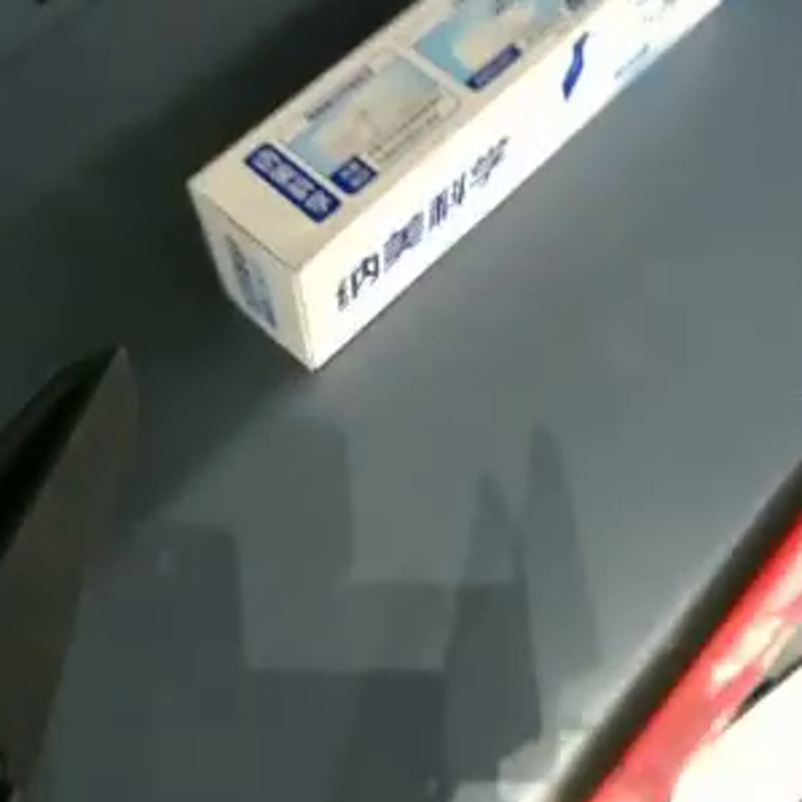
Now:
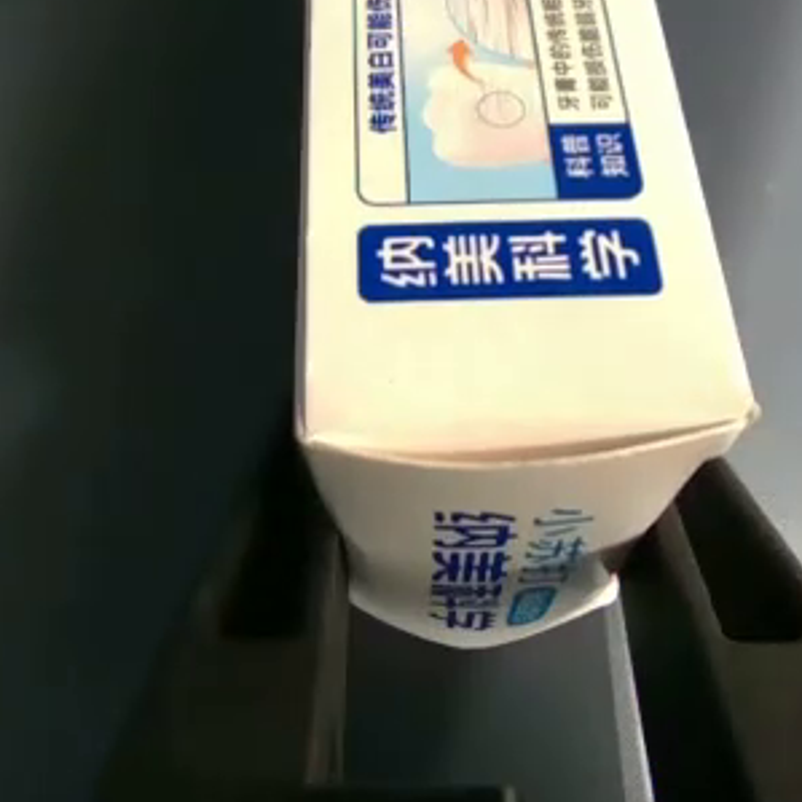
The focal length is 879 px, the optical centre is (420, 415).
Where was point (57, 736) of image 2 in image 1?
[126, 308]
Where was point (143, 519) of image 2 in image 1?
[190, 232]
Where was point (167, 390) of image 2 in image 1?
hidden
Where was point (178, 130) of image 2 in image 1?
[270, 49]
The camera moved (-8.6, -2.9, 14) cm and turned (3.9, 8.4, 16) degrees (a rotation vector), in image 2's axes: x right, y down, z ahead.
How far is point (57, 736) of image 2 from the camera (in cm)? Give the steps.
In image 1: (126, 308)
Lens distortion: small
Corrected for the turn = (126, 308) rotated by (-3.9, -8.4, -16) degrees = (-34, 472)
Shift in y = 472 - 736 = -264 px
Pixels from centre = 472 - 415 = 57 px
Depth = (focal length * move down - pixels from centre * move ahead) / shift = (879 * (-2.9) - 57 * 14) / (-264) = (-2549.1 - 798) / (-264) = -3347.1 / (-264) = 12.7 cm
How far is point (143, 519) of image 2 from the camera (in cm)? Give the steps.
In image 1: (190, 232)
Lens distortion: small
Corrected for the turn = (190, 232) rotated by (-3.9, -8.4, -16) degrees = (14, 376)
Shift in y = 376 - 519 = -143 px
Pixels from centre = 376 - 415 = -39 px
Depth = (focal length * move down - pixels from centre * move ahead) / shift = (879 * (-2.9) - (-39) * 14) / (-143) = (-2549.1 - (-546)) / (-143) = -2003.1 / (-143) = 14.0 cm
